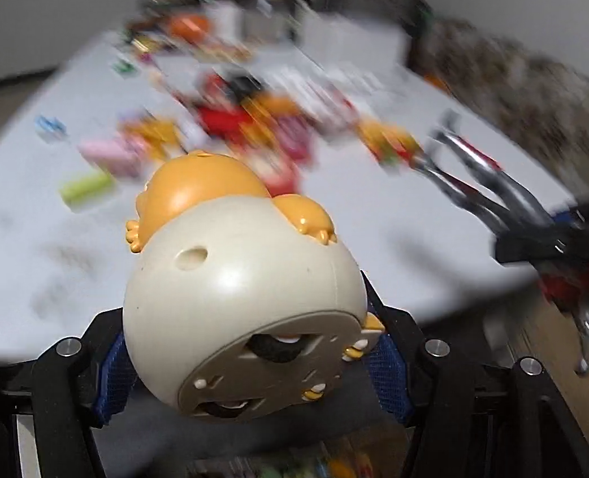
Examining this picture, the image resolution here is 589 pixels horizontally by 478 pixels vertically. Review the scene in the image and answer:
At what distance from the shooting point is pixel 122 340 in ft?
0.269

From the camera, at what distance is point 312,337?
3.11 inches

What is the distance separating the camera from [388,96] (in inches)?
21.11

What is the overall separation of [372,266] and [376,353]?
0.564 ft

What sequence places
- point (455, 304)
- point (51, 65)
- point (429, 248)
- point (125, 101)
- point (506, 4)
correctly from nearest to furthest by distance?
1. point (455, 304)
2. point (429, 248)
3. point (125, 101)
4. point (506, 4)
5. point (51, 65)

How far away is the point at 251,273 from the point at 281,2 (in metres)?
0.839

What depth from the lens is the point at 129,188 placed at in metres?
0.289

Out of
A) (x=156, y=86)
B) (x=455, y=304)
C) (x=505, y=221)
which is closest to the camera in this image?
(x=505, y=221)

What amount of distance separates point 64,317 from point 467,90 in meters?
1.914

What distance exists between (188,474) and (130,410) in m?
0.216

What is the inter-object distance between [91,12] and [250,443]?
345.9 cm

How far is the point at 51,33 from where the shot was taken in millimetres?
2222

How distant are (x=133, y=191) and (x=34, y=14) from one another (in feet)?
11.338

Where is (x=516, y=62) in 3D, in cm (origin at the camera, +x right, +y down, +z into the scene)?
(106.5, -75.9, 121.3)

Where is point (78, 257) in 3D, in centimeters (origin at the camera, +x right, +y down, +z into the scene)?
(-16.0, 1.8, 22.4)

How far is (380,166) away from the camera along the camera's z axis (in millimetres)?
363

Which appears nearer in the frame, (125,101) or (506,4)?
(125,101)

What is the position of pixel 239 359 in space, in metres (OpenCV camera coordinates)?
(-0.011, 0.026, 0.072)

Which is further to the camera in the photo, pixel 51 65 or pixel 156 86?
pixel 51 65

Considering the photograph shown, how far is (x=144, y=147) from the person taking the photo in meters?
0.315

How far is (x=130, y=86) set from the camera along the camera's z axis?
48.2cm

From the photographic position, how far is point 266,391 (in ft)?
0.284

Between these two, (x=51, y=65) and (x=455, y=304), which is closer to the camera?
(x=455, y=304)
